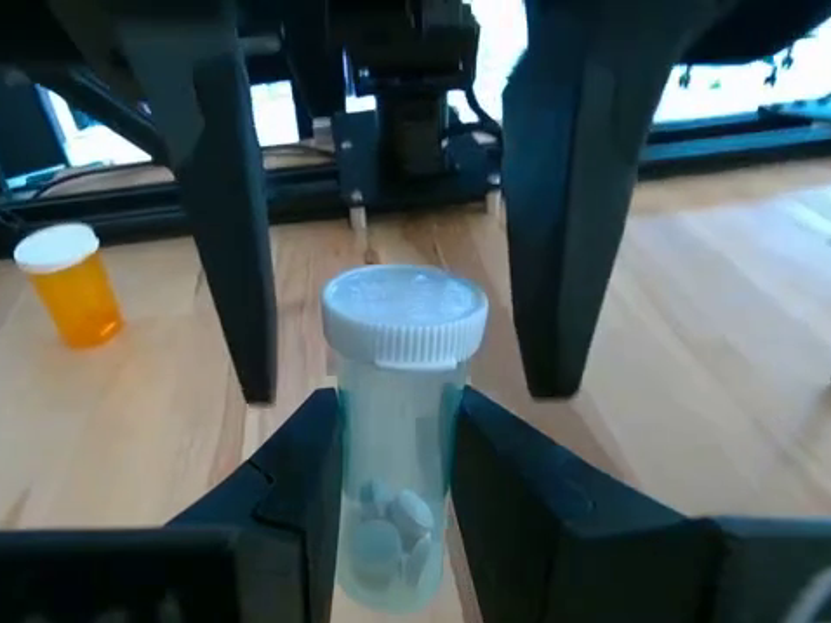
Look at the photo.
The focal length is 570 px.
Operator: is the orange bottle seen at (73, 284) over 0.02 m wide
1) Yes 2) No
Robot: 1
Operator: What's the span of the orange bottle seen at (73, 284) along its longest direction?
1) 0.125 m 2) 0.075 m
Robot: 2
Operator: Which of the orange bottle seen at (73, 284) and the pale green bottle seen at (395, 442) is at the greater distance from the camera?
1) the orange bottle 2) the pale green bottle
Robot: 1
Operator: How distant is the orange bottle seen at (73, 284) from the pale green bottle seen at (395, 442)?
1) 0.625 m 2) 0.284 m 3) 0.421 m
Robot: 2
